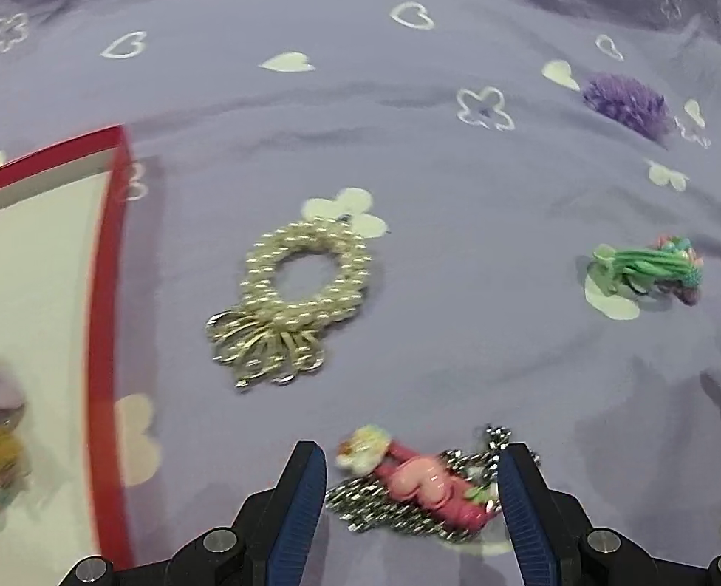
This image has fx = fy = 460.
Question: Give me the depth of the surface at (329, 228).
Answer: approximately 21.5 cm

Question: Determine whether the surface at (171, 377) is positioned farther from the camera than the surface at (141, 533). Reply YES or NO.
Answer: YES

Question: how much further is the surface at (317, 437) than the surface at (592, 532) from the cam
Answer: approximately 9.9 cm

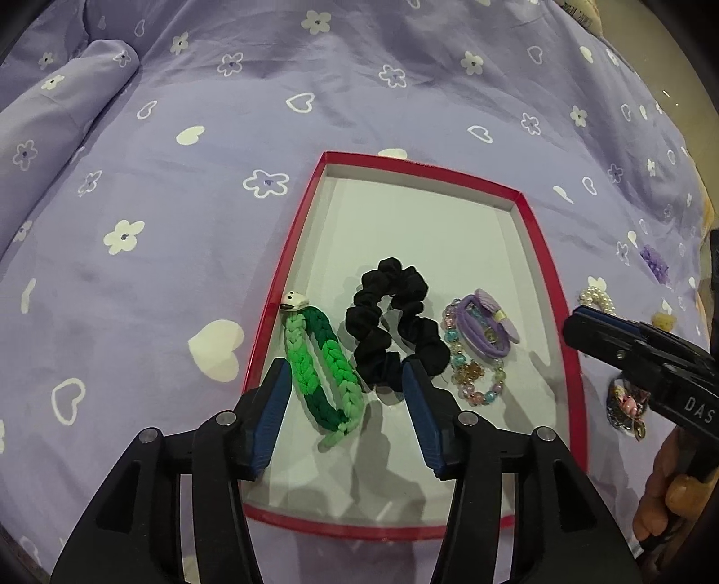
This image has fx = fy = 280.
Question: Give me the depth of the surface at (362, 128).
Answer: approximately 28.3 cm

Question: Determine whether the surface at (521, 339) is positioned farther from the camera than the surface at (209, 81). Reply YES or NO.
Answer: NO

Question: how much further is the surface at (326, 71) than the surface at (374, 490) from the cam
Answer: approximately 15.6 cm

